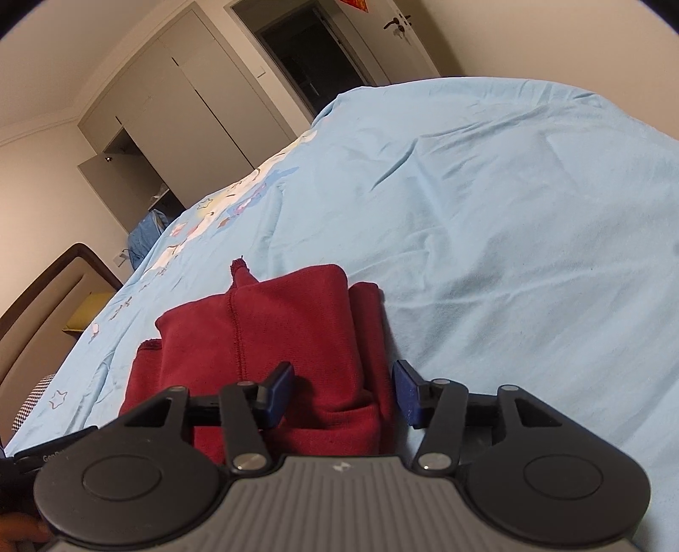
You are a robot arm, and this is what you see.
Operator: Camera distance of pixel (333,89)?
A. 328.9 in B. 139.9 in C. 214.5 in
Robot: B
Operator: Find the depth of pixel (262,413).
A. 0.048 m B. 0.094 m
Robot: B
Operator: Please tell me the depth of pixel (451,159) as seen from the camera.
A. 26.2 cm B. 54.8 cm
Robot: A
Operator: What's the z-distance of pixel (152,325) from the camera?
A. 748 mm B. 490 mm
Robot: B
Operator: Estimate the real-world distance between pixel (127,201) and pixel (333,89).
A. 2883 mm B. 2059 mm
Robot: A
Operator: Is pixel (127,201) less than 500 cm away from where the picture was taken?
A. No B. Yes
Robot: B
